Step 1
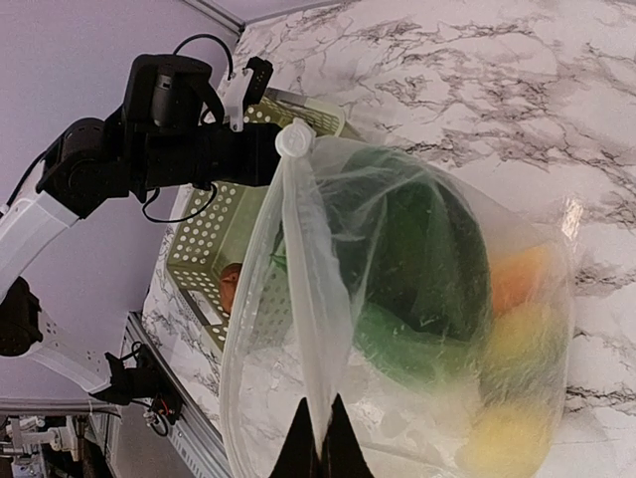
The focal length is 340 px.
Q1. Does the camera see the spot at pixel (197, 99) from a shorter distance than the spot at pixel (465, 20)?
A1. Yes.

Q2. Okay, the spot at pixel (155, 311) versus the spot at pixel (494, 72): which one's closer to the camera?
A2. The spot at pixel (494, 72), by the look of it.

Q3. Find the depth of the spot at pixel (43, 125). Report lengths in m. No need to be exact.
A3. Around 0.50 meters.

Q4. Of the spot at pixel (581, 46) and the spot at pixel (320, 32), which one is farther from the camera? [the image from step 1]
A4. The spot at pixel (320, 32) is more distant.

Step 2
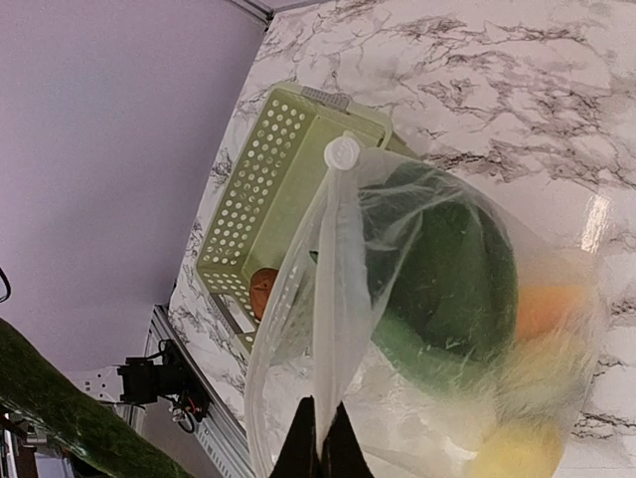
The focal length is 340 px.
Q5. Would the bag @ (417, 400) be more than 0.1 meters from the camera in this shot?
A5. Yes.

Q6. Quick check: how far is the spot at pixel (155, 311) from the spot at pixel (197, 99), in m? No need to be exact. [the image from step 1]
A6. About 0.53 meters.

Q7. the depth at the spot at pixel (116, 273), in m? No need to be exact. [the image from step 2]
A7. Its depth is about 0.68 meters.

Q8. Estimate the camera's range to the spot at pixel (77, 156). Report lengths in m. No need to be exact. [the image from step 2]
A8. I'd say 0.54 meters.

